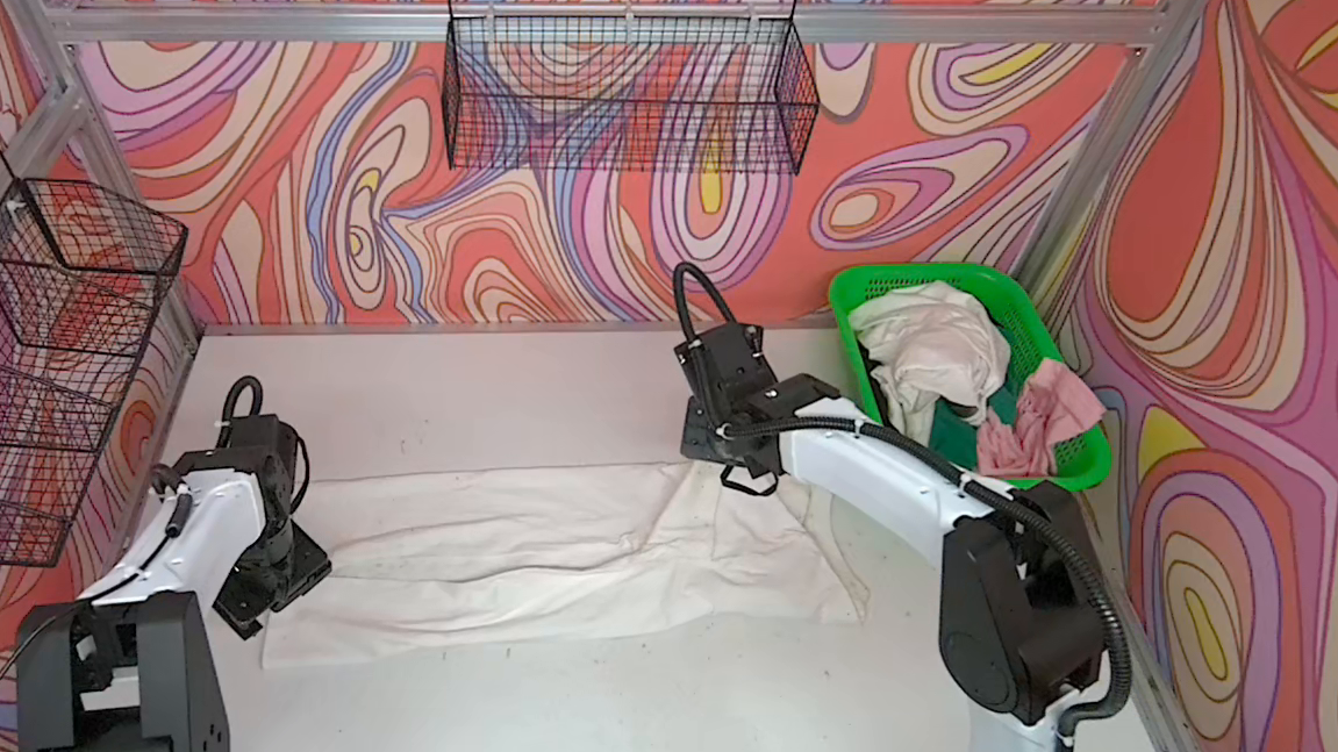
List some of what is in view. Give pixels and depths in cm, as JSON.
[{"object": "pink cloth in basket", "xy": [1053, 405], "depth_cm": 103.8}, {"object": "white cloth in basket", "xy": [922, 344], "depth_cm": 106.4}]
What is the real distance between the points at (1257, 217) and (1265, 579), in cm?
34.7
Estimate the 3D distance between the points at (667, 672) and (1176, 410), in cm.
62.6
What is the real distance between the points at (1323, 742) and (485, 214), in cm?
103.1
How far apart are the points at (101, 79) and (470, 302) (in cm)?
52.7
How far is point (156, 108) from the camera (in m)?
1.008
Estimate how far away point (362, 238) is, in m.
1.170
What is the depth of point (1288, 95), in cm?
79.4
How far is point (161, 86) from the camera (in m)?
0.989
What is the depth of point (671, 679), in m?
0.904
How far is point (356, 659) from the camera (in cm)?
91.0
